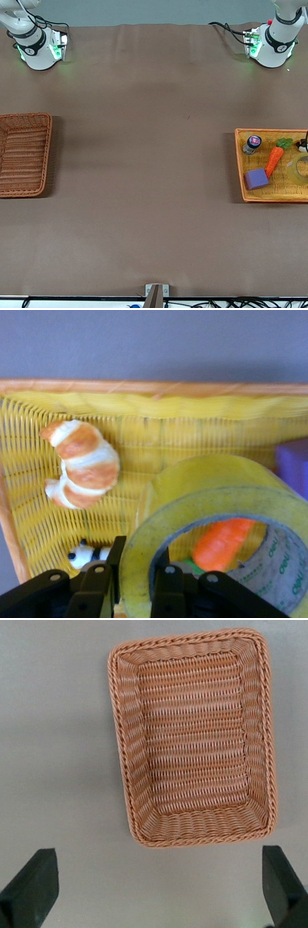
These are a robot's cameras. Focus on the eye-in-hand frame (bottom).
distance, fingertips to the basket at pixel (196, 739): 44.0 cm.
